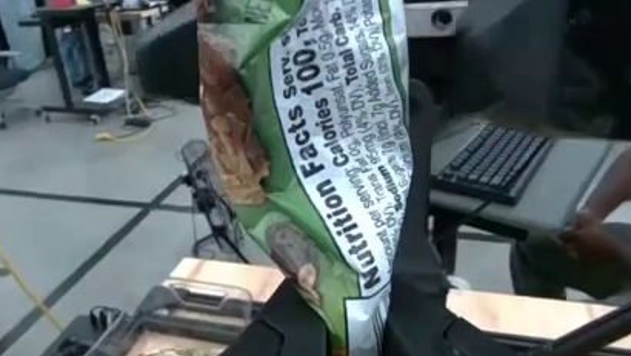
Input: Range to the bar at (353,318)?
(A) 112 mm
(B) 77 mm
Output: B
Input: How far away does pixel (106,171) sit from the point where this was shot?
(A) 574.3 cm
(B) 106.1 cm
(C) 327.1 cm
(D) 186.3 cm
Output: C
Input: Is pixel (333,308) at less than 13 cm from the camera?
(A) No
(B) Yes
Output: B
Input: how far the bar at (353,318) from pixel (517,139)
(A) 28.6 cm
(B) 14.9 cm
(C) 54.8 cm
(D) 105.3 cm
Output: D
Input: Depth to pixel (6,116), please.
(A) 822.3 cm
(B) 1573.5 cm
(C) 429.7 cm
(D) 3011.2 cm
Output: C
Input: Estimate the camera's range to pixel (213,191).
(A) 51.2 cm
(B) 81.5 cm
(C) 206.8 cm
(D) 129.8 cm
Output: C
